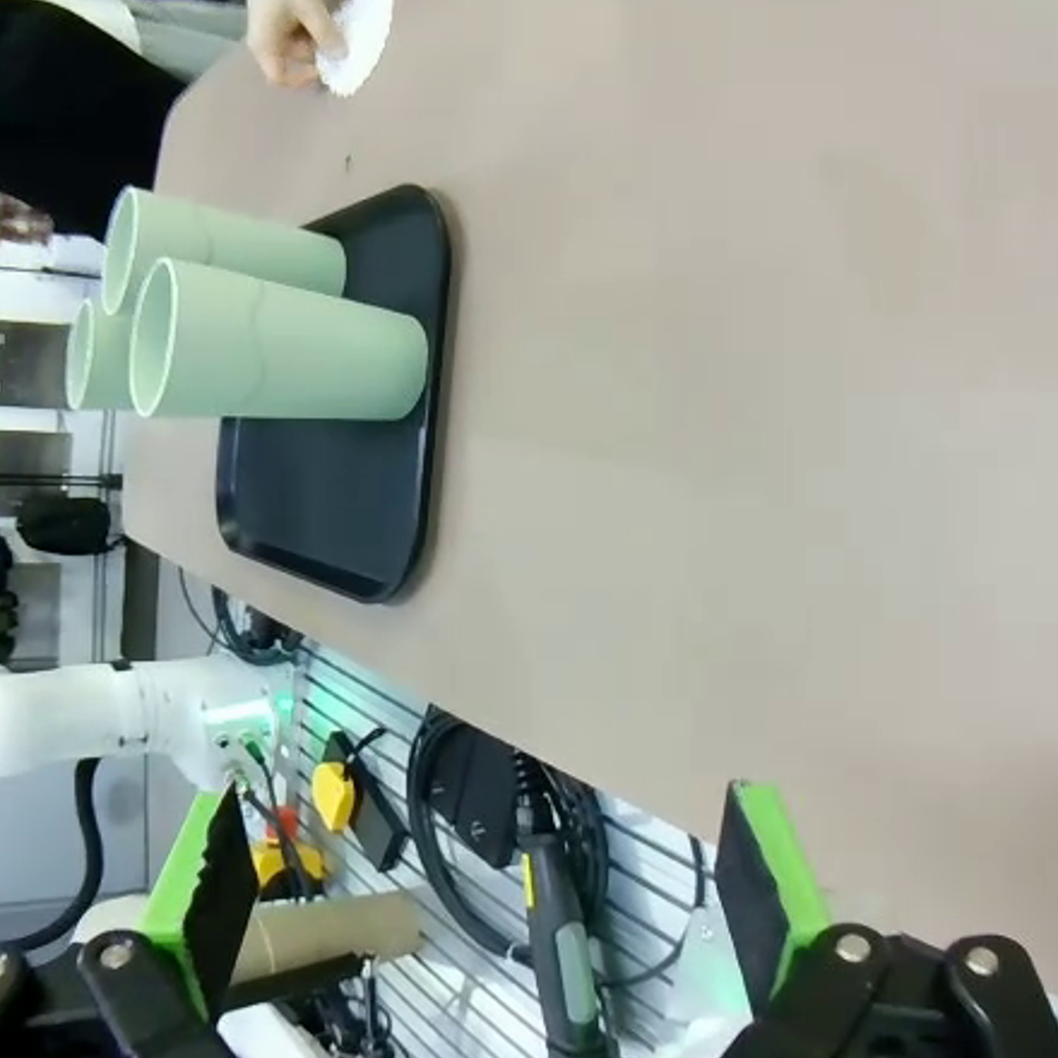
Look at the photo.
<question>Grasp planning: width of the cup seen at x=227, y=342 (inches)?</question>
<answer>2.9in</answer>
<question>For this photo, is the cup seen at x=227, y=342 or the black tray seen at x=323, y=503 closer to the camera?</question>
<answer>The cup</answer>
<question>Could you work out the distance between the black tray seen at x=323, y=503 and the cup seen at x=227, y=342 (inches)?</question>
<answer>8.2in</answer>
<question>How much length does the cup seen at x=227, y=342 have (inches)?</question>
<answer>6.8in</answer>
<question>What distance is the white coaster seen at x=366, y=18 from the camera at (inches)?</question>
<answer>22.9in</answer>
